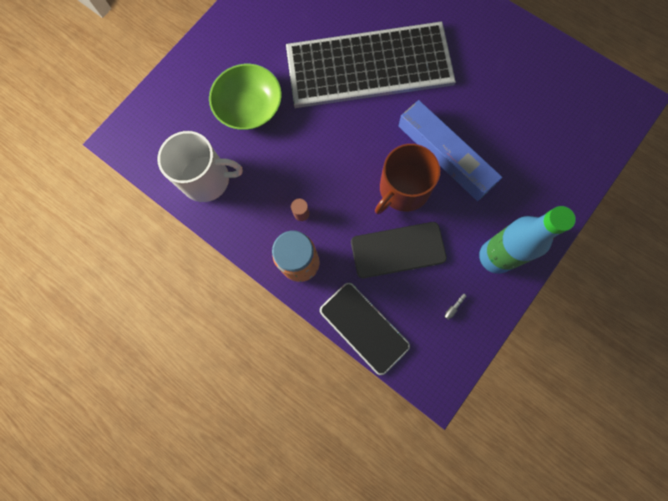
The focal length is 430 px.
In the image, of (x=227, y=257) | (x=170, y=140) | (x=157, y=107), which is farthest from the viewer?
(x=157, y=107)

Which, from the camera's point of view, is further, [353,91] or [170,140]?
[353,91]

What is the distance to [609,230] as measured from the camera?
4.996ft

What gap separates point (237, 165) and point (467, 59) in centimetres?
47.9

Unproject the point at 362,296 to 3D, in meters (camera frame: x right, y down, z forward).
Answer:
(0.048, 0.078, 0.724)

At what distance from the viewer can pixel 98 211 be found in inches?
63.15

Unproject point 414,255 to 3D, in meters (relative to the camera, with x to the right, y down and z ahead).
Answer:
(0.137, 0.008, 0.736)

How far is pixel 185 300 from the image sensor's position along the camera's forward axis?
152.3cm

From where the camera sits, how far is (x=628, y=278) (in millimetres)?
1486

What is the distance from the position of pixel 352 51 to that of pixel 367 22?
0.268 feet

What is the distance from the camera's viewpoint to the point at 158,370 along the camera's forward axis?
4.843 ft

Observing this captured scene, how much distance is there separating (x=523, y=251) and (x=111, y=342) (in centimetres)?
141.3

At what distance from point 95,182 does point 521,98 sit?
1.498 metres

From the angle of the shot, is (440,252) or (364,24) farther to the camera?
(364,24)

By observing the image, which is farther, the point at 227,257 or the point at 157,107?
the point at 157,107

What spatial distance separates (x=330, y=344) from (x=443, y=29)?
1013 millimetres

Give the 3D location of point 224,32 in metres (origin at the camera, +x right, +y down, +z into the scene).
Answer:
(-0.216, -0.428, 0.850)

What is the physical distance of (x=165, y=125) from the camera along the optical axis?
2.664 feet

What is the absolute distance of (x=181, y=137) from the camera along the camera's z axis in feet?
2.335

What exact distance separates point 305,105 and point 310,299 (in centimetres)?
36.0

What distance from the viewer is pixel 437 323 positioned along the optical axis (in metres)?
0.719

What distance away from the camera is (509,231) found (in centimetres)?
60.5

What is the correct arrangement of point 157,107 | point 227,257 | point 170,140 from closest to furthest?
point 170,140, point 227,257, point 157,107
